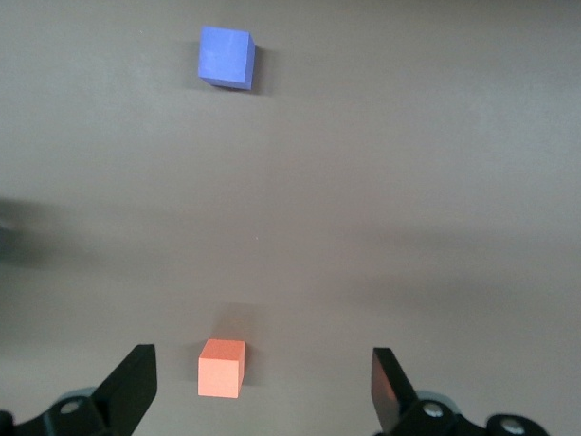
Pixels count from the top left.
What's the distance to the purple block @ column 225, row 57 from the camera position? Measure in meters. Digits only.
0.453
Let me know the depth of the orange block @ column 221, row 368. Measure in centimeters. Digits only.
54.3
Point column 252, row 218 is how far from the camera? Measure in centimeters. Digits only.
55.4
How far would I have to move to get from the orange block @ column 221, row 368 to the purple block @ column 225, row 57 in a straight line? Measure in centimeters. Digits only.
43.3
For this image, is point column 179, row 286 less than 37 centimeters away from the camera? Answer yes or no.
no
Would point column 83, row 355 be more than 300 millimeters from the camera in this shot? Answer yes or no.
yes
